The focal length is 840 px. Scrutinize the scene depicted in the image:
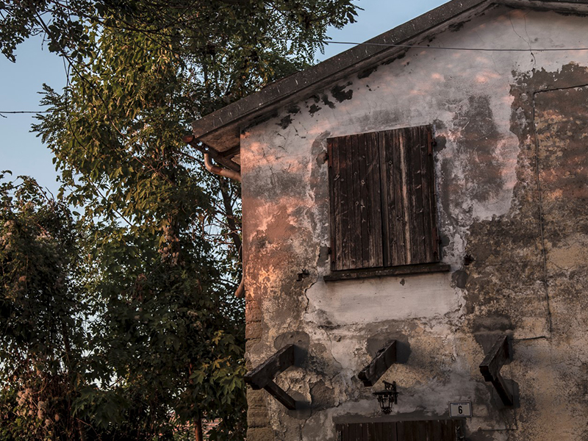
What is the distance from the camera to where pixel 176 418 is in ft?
45.9

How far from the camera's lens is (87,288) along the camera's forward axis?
45.9 ft

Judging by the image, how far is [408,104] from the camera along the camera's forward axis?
904cm

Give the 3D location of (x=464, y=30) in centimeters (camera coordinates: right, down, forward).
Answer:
(183, -204, 906)

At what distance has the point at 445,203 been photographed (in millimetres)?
8586

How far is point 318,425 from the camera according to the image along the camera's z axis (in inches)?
332

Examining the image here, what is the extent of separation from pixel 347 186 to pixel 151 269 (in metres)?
5.77

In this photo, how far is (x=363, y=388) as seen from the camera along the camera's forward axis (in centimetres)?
841

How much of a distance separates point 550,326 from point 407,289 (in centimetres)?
140

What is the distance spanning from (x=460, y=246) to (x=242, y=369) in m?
4.90

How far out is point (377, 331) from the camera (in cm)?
848

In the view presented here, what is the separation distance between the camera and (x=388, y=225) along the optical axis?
28.5ft

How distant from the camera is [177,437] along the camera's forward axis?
617 inches

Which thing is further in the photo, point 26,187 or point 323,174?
point 26,187

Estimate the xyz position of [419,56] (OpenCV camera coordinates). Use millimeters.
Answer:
(1363, -1780, 9151)

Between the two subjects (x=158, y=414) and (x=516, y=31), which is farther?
(x=158, y=414)

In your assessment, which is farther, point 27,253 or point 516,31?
point 27,253

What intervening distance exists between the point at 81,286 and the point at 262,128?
6600mm

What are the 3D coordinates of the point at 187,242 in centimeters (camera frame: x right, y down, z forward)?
(-181, 37, 1413)

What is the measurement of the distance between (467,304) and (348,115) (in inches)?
97.8

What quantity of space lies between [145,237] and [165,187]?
959 mm
